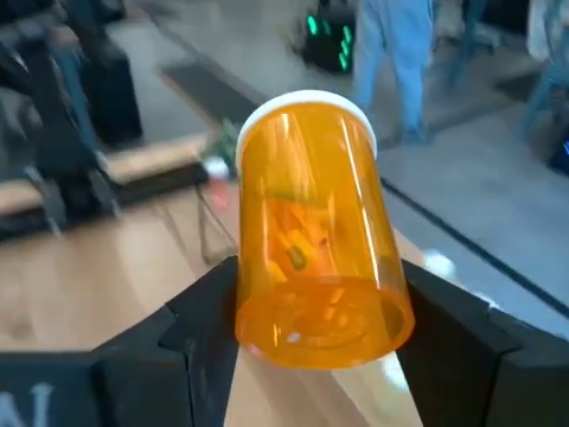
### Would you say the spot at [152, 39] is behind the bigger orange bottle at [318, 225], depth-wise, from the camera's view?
Yes

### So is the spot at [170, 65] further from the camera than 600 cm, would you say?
No

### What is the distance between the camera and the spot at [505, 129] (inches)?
It's 119.2 in away.

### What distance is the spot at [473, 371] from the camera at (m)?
Roughly 0.066 m from the viewpoint.

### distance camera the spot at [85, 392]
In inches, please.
1.3 in, roughly.

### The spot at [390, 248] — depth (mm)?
Roughly 95 mm.

